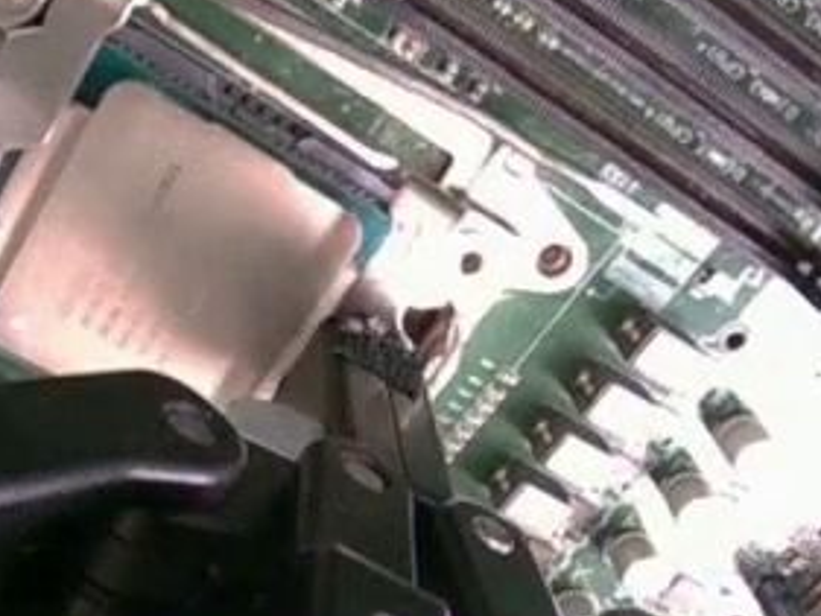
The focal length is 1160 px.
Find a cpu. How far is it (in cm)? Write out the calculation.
Pixel: (170, 240)
Edges: (40, 197), (300, 343)
Span in pixels = sqrt((300 - 40)^2 + (343 - 197)^2) = 298 px
Actual span ≈ 4.0 cm
Depth = focal length * actual span / span in pixels = 1160 * 4.0 / 298 = 15.6 cm
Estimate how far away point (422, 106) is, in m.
0.153
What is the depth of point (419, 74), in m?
0.151
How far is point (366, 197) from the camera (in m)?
0.155
